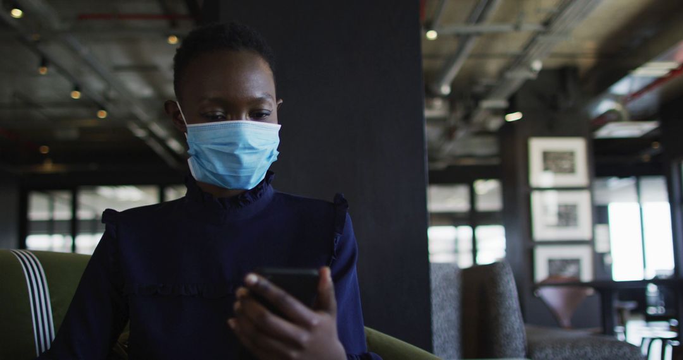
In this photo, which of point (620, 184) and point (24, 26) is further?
point (620, 184)

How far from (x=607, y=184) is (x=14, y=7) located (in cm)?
1429

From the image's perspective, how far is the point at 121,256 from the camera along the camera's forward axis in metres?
1.21

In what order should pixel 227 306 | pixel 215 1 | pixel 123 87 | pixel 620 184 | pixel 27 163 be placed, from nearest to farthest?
pixel 227 306 < pixel 215 1 < pixel 123 87 < pixel 27 163 < pixel 620 184

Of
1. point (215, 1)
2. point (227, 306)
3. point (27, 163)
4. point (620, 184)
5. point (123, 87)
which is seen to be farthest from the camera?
point (620, 184)

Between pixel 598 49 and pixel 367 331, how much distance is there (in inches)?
278

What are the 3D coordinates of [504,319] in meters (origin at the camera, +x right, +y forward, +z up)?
(0.58, 2.36, -0.50)

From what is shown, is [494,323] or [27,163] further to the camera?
[27,163]

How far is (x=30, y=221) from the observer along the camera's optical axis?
13859mm

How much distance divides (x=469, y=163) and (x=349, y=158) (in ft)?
41.1

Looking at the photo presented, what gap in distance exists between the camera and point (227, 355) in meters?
1.16

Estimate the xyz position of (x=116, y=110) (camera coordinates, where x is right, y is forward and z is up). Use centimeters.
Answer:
(-315, 927, 98)

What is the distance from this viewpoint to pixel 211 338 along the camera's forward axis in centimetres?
117

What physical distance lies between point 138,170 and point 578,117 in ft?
28.8

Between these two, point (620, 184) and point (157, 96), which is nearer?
point (157, 96)

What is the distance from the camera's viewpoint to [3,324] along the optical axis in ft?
4.50

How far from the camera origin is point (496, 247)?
50.4 ft

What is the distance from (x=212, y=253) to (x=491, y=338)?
4.85 feet

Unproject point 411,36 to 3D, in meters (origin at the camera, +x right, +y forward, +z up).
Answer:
(0.24, 2.23, 0.48)

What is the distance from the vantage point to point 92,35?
5848mm

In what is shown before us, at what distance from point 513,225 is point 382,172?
6847 mm

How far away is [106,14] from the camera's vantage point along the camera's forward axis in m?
6.23

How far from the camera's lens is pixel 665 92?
897 centimetres
